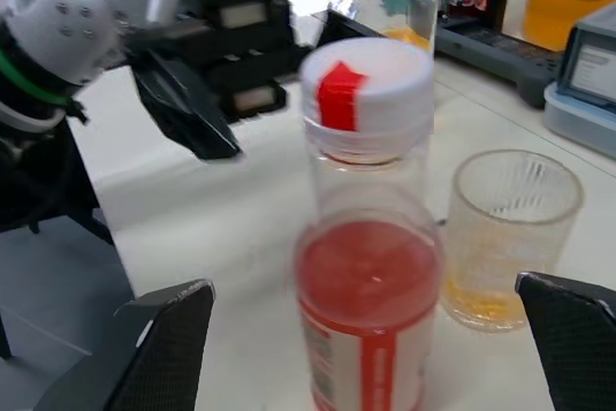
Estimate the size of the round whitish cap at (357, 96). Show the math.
Real size: about 3.5 cm
Endpoints: (303, 96), (433, 96)
Size in the image = 433 - 303 = 130 px
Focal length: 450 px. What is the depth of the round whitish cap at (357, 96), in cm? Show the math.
Depth = focal length * real size / size in the image = 450 * 3.5 / 130 = 12.1 cm
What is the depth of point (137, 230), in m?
0.370
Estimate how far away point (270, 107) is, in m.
0.213
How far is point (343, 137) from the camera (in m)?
0.123
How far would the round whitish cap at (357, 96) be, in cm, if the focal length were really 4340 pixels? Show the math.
Depth = focal length * real size / size in the image = 4340 * 3.5 / 130 = 116.8 cm
